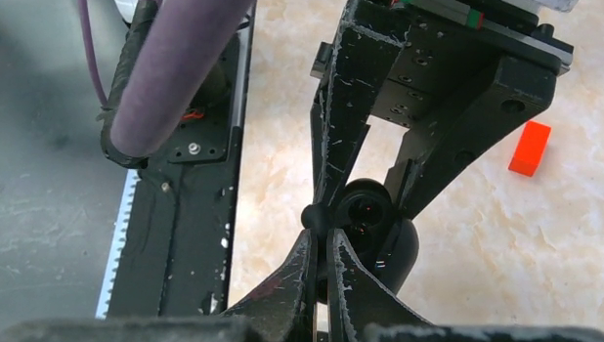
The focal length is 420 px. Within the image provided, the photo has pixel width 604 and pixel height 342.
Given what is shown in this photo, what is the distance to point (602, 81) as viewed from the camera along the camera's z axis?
45.2 centimetres

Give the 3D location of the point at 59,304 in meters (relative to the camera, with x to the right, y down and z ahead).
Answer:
(-0.245, 0.135, 0.442)

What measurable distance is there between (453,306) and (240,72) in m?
0.379

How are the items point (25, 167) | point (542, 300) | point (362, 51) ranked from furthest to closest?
point (25, 167)
point (542, 300)
point (362, 51)

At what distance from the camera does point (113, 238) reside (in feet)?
1.529

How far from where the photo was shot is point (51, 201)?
0.506 m

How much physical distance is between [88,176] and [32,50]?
263 mm

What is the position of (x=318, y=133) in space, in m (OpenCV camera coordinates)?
(0.008, -0.018, 0.208)

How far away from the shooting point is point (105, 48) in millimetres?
618

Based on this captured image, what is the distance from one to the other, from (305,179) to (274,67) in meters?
0.171

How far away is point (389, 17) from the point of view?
0.428ft

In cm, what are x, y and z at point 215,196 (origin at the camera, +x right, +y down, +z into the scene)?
(-9.3, 2.9, 47.2)

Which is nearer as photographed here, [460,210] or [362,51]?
[362,51]

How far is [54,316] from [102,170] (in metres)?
0.166

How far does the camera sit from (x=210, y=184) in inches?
18.96

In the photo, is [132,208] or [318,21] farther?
[318,21]

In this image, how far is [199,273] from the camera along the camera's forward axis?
43.2 cm

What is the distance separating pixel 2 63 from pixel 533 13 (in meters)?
0.723

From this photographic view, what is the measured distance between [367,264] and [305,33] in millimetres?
447

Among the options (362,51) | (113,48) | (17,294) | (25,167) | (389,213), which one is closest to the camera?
(362,51)

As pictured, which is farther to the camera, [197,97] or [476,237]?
[197,97]

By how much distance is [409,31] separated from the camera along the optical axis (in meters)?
0.140

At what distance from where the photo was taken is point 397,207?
7.17 inches
